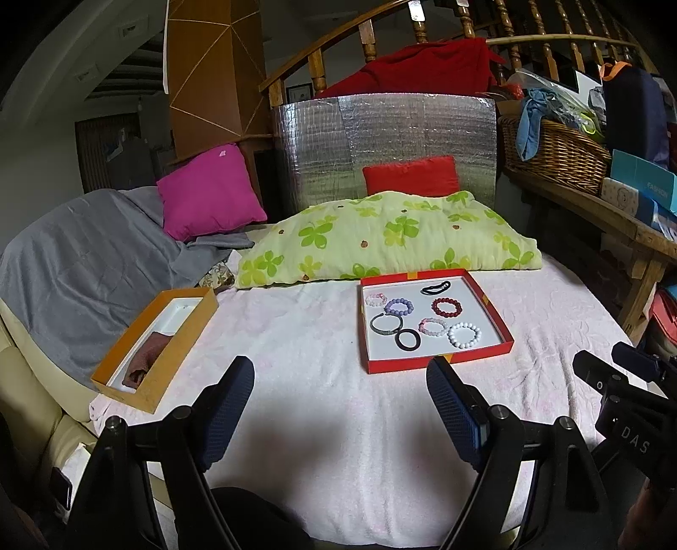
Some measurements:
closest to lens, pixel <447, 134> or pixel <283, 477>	pixel <283, 477>
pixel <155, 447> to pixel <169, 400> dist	45.8 cm
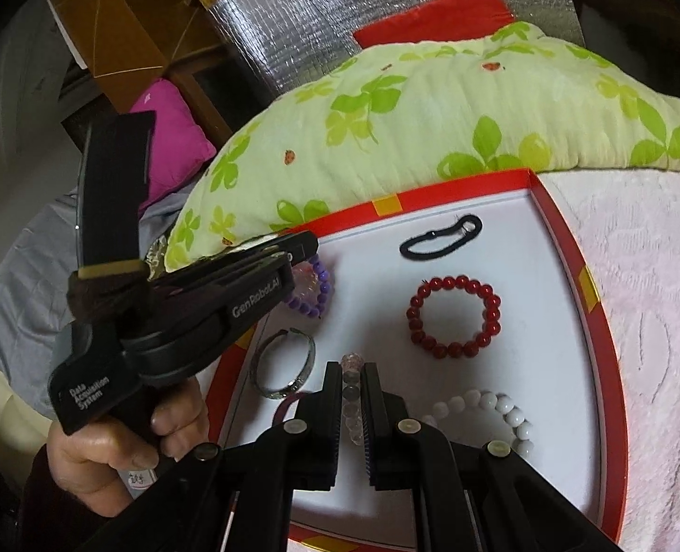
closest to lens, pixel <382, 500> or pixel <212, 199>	pixel <382, 500>
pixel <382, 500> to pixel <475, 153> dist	28.2 cm
